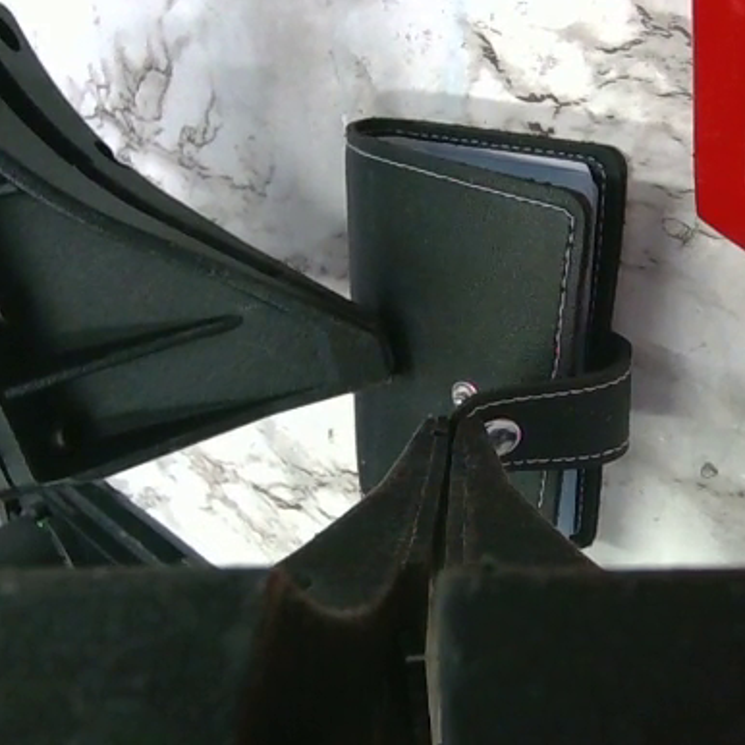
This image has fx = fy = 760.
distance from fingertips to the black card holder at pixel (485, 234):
4cm
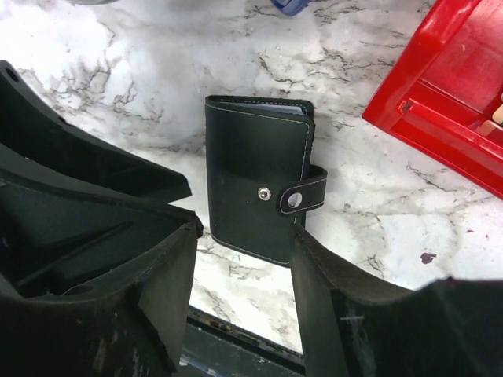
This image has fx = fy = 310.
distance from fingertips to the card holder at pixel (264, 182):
5cm
